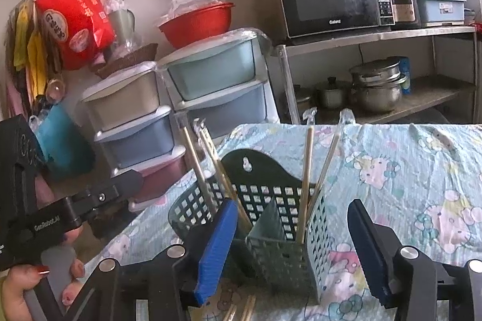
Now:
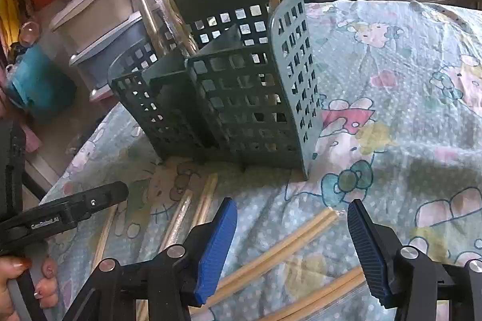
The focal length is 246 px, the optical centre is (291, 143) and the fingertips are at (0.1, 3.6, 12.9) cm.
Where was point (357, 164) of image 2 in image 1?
[352, 297]
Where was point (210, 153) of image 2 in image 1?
[248, 280]
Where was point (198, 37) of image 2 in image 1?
[242, 197]
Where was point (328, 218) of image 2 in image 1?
out of view
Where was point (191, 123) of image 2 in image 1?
[237, 262]
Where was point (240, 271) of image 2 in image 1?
out of view
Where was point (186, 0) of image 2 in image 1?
[233, 168]
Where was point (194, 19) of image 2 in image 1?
[240, 183]
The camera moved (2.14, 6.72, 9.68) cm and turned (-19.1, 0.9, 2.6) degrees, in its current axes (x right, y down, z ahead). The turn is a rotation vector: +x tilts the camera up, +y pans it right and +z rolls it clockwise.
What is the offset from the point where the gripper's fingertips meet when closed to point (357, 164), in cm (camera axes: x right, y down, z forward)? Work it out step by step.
Match in image 1: (352, 297)
Lens distortion: too large to triangulate
Estimated depth ≈ 17.5 cm
Right of the camera = (x - centre x) * depth / focal length = (357 - 291) * 17.5 / 246 = 4.7 cm
Down from the camera = (y - centre y) * depth / focal length = (164 - 143) * 17.5 / 246 = 1.5 cm
From the fingertips = (right, down, depth) - fingertips = (4.7, 1.5, 17.5) - (0.1, 3.6, 12.9) = (4.6, -2.1, 4.6) cm
Would closing now pinch that exact spot? no
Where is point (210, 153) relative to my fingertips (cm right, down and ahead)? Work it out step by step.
Match in image 1: (248, 280)
Lens distortion: significant, but it mostly cancels in the depth
Without the rotation = (248, 280) rotated by (19.1, -0.9, -2.6) degrees = (253, 188)
Disparity in x = 253 - 210 = 43 px
Pixels from centre = 253 - 291 = -38 px
Depth = (focal length * move right - pixels from centre * move ahead) / disparity = (246 * 2.14 - (-38) * 9.68) / 43 = (526.44 - (-367.84)) / 43 = 894.28 / 43 = 20.8 cm
Right of the camera ≈ -7.2 cm
Down from the camera ≈ 0.9 cm
From the fingertips = (right, down, depth) - fingertips = (-7.2, 0.9, 20.8) - (0.1, 3.6, 12.9) = (-7.3, -2.7, 7.9) cm
Would closing now pinch that exact spot? no
